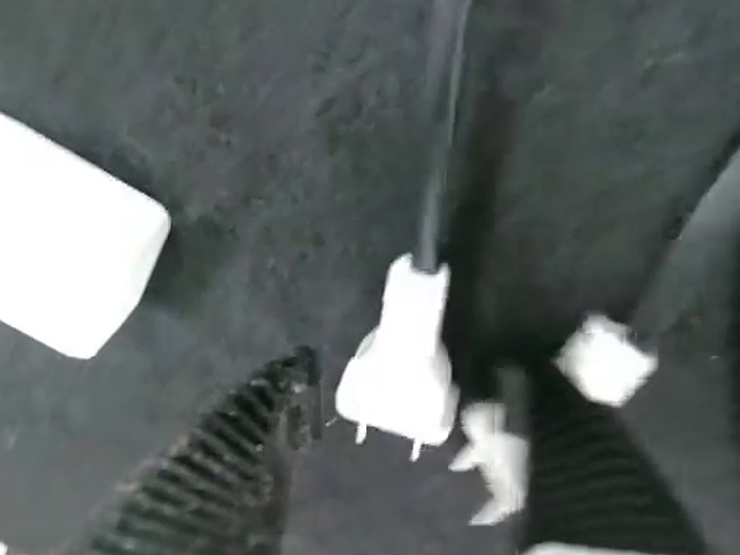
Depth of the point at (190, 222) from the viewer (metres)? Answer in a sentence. From the lens, the point at (190, 222) is about 0.126 m away.
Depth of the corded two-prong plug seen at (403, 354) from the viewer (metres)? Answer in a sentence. From the lens, the corded two-prong plug seen at (403, 354) is about 0.118 m away.
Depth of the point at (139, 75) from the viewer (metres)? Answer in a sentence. From the lens, the point at (139, 75) is about 0.110 m away.
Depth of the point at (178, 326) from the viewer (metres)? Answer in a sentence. From the lens, the point at (178, 326) is about 0.143 m away.
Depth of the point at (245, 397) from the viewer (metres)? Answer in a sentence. From the lens, the point at (245, 397) is about 0.114 m away.
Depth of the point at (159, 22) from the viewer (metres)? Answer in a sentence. From the lens, the point at (159, 22) is about 0.104 m away.
